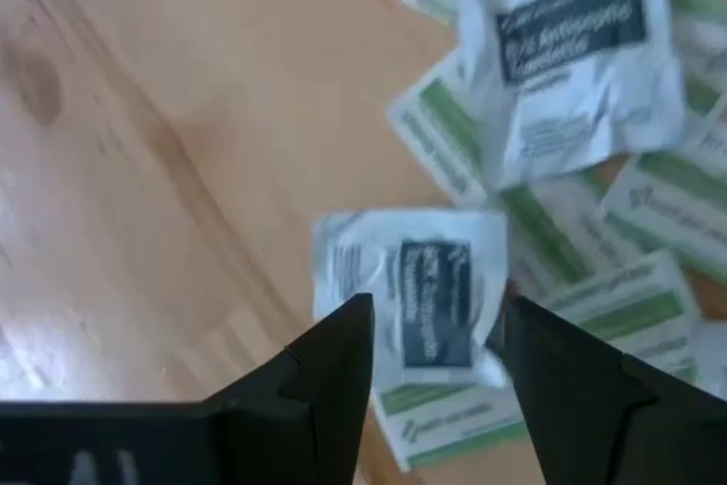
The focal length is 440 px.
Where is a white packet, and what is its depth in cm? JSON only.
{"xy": [575, 86], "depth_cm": 11.4}
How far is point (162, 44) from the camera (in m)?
0.143
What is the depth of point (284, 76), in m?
0.134
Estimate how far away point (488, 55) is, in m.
0.119
